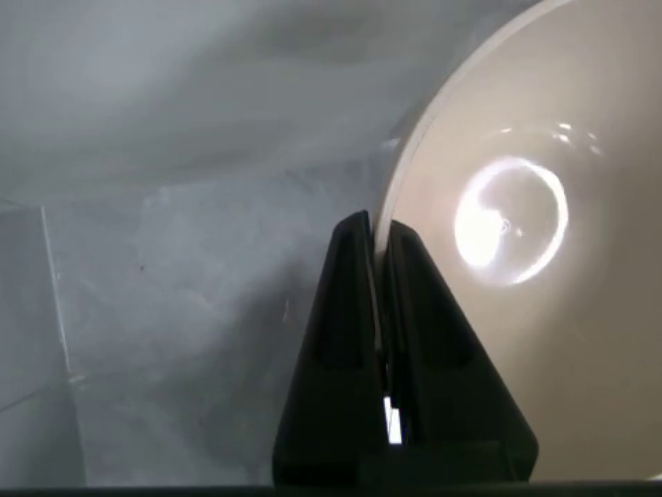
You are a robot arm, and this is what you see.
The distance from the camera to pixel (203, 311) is 0.630m.
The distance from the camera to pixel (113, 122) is 0.292m.
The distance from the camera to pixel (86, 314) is 0.601m.
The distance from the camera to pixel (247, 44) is 0.234m.
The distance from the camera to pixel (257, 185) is 0.647m.
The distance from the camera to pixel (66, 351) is 0.596m.
